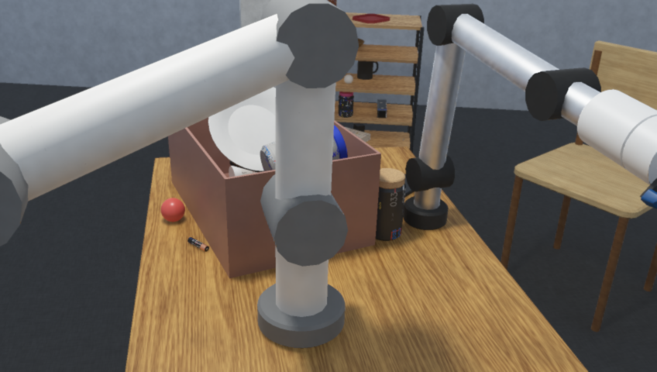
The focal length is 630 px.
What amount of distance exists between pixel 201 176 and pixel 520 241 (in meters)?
1.92

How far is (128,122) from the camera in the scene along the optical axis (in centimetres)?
58.3

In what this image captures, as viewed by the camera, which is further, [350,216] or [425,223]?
[425,223]

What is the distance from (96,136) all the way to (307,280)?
35.3 centimetres

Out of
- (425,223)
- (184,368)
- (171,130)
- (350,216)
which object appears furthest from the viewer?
(425,223)

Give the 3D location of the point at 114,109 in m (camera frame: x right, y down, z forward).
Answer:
(-0.196, -0.070, 0.577)

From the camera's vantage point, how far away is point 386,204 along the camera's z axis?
106.4 cm

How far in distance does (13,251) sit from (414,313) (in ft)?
6.76

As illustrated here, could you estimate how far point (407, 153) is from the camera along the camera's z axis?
1470mm

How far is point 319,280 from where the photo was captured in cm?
83.2

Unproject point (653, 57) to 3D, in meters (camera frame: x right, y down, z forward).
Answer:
(1.093, -0.431, 2.126)

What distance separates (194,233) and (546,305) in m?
1.56

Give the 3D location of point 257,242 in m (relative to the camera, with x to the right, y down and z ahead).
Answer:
(-0.110, 0.088, 0.979)

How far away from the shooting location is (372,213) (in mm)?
1057

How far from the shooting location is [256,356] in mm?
822

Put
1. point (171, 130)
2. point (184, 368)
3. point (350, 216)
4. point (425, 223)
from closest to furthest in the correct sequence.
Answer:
point (171, 130), point (184, 368), point (350, 216), point (425, 223)

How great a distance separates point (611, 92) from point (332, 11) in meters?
0.33

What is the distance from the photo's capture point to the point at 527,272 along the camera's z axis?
2439 mm

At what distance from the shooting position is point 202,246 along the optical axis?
1.05 m

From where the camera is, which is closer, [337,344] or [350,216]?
[337,344]

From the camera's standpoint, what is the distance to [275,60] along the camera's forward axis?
66.2 cm

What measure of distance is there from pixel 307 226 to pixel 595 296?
1.87 meters
